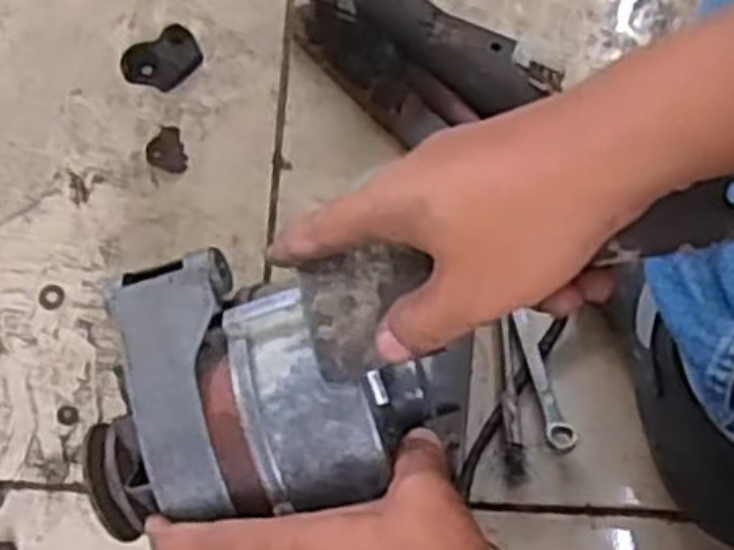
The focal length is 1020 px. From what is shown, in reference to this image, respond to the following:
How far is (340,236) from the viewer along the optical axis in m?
0.393

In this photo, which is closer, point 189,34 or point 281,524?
point 281,524

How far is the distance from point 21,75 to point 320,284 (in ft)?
1.377

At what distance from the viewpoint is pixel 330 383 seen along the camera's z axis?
0.429 metres

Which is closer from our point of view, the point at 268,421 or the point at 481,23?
the point at 268,421

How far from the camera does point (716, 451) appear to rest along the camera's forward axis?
568 mm

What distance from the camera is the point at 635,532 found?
62.1cm

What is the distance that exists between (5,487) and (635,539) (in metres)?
0.396

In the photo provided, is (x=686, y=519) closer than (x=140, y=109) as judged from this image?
Yes

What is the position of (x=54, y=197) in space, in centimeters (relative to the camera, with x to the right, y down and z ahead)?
(-21.8, -5.4, 71.3)

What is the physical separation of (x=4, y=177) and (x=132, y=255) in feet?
0.366

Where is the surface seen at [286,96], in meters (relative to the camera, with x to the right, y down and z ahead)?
(-0.057, -0.126, 0.734)

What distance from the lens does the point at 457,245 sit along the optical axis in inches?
13.89

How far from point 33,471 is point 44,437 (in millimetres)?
23

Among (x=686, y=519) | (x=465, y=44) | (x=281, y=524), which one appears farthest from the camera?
(x=465, y=44)

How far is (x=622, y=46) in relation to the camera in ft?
2.444

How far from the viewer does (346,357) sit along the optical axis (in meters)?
0.426

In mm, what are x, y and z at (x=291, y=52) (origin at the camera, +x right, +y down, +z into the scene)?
(-54, -158, 739)

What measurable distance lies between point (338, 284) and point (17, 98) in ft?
1.372

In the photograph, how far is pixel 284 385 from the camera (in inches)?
17.14

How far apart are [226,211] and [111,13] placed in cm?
18.2

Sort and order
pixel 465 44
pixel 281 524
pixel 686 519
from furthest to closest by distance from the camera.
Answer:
1. pixel 465 44
2. pixel 686 519
3. pixel 281 524

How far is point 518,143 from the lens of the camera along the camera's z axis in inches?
13.29
